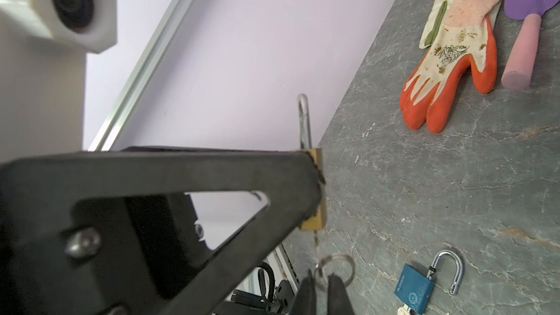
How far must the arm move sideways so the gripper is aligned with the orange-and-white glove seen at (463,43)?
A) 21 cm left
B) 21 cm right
B
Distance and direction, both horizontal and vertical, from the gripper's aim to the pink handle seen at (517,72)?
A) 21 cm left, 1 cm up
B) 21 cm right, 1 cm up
B
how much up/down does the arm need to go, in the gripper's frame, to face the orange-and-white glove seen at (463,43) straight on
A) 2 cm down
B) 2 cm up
B
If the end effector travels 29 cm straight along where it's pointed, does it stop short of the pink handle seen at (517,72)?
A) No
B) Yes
A
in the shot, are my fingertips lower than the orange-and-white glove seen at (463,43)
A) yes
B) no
A
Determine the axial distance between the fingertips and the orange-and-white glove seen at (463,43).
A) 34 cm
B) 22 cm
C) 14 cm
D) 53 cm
A
